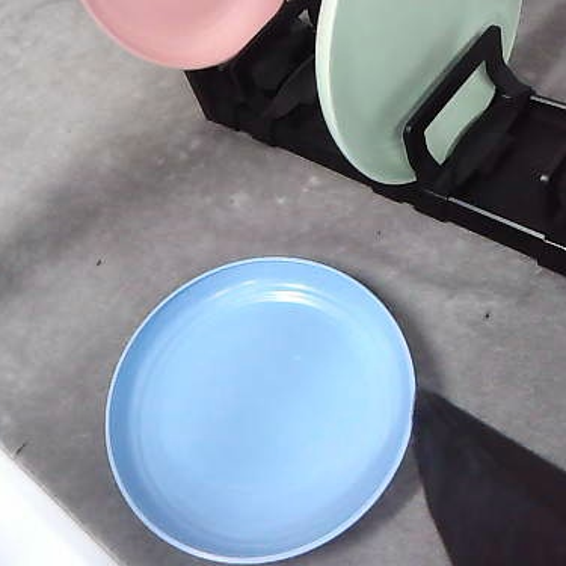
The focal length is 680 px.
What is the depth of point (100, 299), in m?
0.544
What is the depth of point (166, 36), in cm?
50.0
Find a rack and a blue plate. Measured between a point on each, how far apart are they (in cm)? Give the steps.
Rack: at (518, 186), depth ~ 46.0 cm
Blue plate: at (260, 397), depth ~ 44.0 cm
Gap in the image plane ~ 22.3 cm
Depth gap = 46.0 - 44.0 = 2.0 cm
Distance = sqrt(gap in the image plane**2 + depth gap**2) = sqrt(22.3**2 + 2.0**2) = 22.4 cm
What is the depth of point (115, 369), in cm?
50.3
